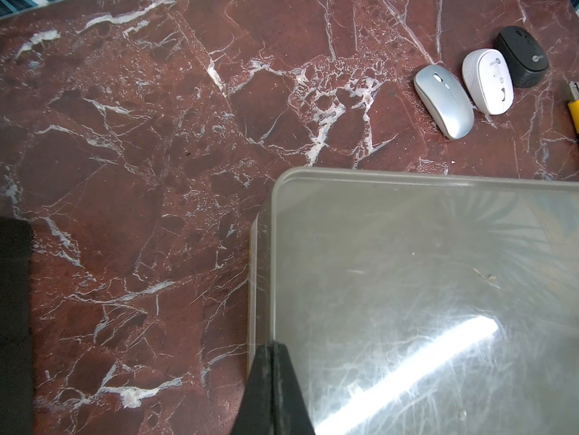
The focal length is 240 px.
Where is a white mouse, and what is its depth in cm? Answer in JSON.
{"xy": [485, 67], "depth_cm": 35.9}
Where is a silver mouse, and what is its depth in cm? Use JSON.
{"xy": [441, 92], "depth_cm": 35.0}
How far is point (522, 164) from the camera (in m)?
0.384
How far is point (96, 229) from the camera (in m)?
0.290
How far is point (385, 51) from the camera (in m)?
0.373
